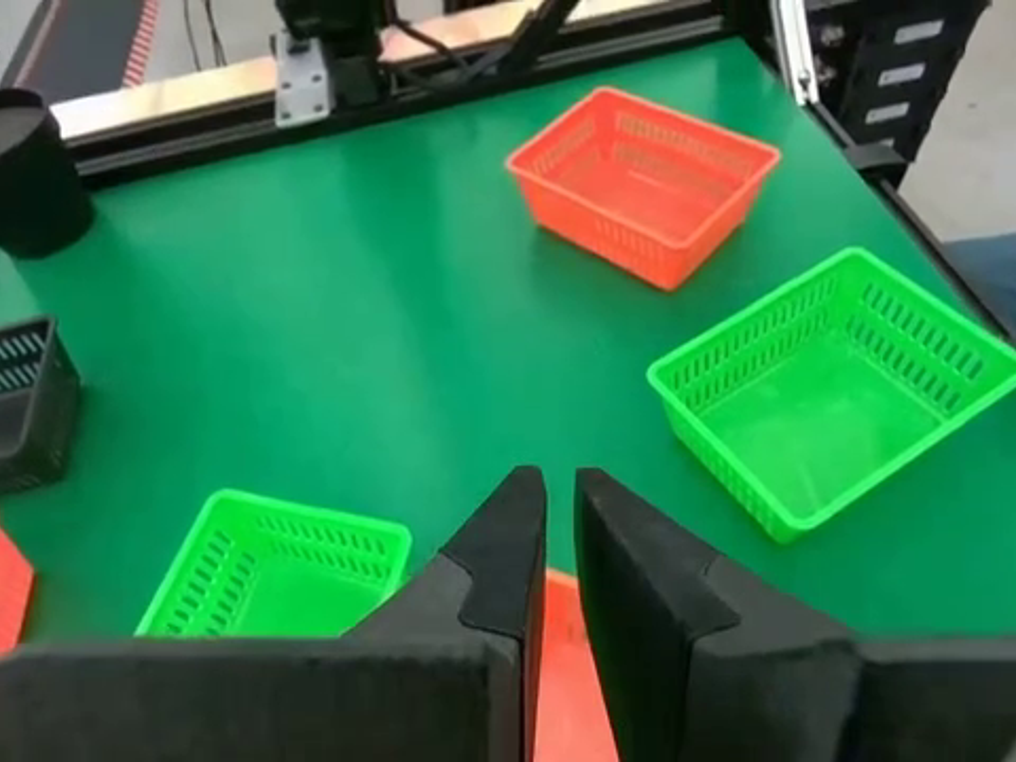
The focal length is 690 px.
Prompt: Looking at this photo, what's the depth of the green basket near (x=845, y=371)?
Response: Looks like 16 inches.

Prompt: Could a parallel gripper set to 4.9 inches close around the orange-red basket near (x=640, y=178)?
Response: No

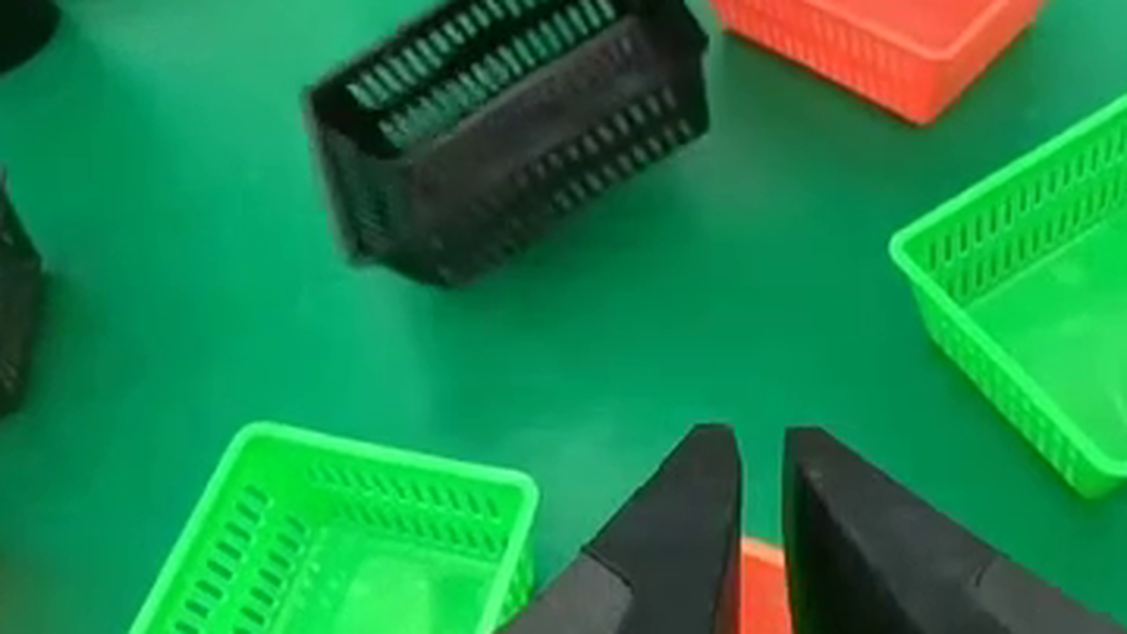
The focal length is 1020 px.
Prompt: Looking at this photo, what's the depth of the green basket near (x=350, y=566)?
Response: Looks like 15 inches.

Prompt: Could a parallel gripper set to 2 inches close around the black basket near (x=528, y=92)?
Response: No

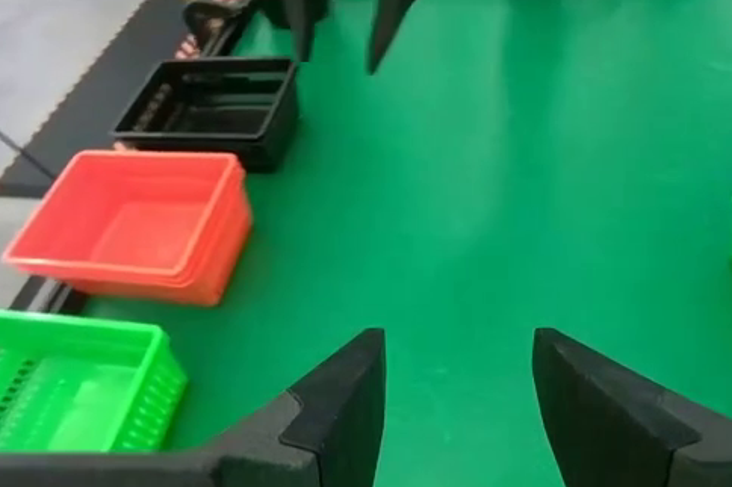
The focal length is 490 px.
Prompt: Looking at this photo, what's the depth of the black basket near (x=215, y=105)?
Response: Looks like 21 inches.

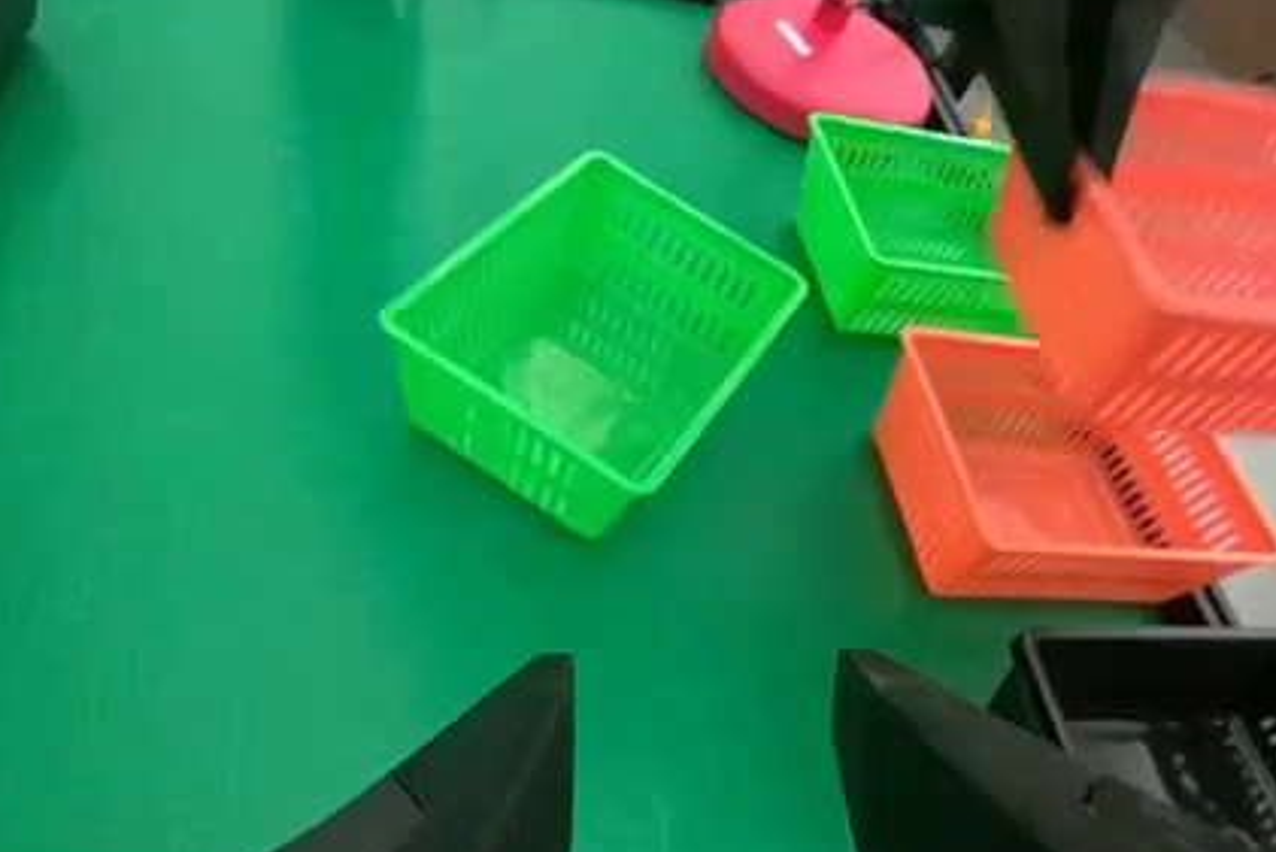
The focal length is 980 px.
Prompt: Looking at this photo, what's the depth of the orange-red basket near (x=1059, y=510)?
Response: Looks like 18 inches.

